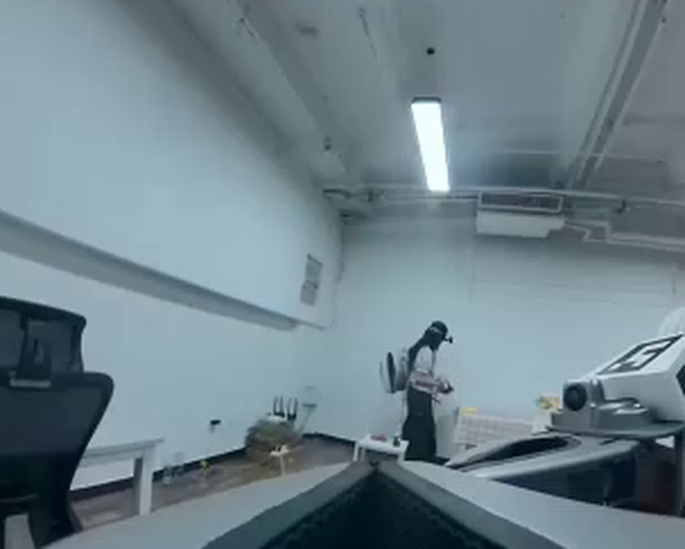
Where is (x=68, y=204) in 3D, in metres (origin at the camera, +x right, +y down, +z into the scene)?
(-1.350, -0.361, 1.443)

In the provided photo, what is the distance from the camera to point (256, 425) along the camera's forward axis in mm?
3126

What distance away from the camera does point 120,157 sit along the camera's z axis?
168.9 centimetres

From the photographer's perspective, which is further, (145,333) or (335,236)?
(335,236)

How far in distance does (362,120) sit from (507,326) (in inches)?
105.88

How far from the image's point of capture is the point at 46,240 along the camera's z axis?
4.635 ft

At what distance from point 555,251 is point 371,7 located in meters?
3.23

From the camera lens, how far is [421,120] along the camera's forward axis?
7.302ft

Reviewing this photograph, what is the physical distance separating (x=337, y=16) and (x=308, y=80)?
61.8 cm

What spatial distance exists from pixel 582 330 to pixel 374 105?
324.5 centimetres

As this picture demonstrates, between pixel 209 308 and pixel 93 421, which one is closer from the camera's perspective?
pixel 93 421

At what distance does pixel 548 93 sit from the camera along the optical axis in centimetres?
236.0

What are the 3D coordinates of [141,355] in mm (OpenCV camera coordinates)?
(-1289, 504, 1983)

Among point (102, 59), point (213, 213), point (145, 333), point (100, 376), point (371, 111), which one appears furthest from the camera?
point (371, 111)

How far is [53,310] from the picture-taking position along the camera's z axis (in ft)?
2.12

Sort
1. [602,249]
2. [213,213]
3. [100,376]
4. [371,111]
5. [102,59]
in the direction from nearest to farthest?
[100,376] → [102,59] → [213,213] → [371,111] → [602,249]

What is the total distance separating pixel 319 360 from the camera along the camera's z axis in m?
4.18

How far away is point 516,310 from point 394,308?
1440 mm

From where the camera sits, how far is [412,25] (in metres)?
2.10

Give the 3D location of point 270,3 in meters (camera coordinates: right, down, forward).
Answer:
(-0.509, -1.857, 2.000)

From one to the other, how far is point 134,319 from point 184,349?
479mm

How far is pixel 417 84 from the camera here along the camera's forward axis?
2608 millimetres

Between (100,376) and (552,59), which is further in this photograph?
(552,59)
